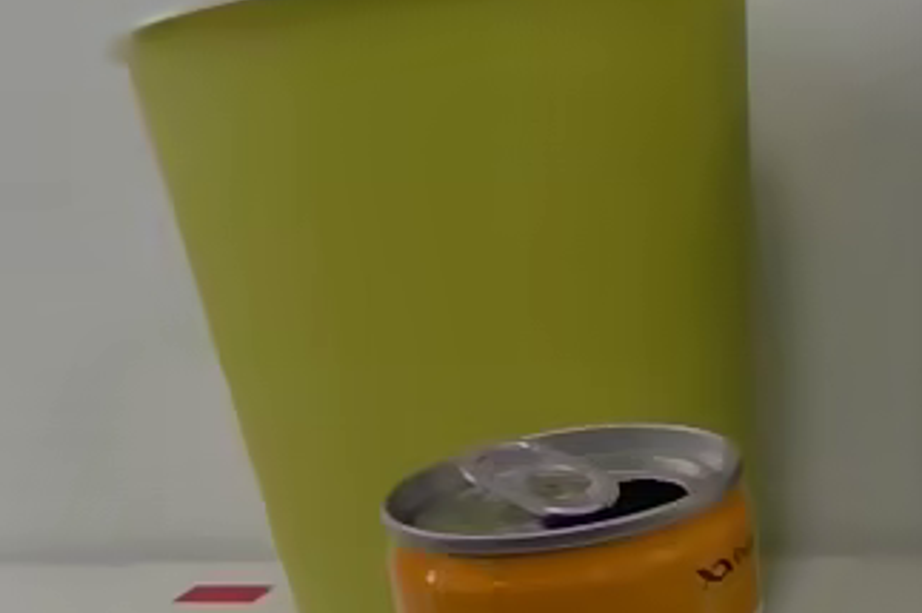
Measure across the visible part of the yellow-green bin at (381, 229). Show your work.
True size ≈ 16.5 cm
Edge pixels: (236, 405), (749, 248)
Apparent size = sqrt((749 - 236)^2 + (405 - 248)^2) = 536 px
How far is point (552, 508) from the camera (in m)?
0.15
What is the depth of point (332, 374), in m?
0.31
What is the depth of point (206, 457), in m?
0.57
